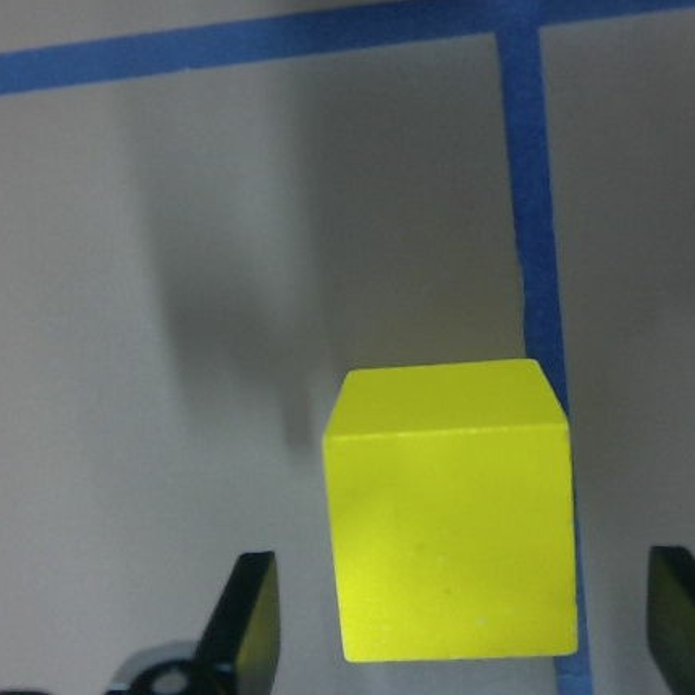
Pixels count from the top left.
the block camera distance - 150 mm
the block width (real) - 49 mm
